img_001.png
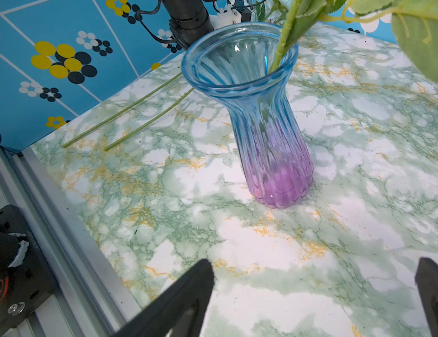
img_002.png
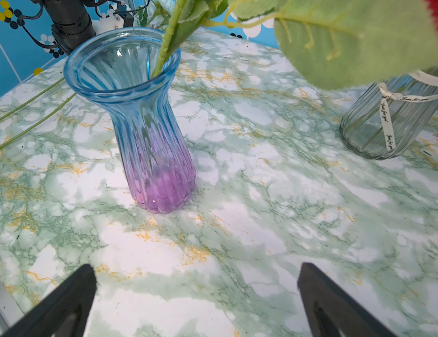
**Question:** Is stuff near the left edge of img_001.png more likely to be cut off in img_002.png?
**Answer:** yes

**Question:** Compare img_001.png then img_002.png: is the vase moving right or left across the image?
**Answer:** left

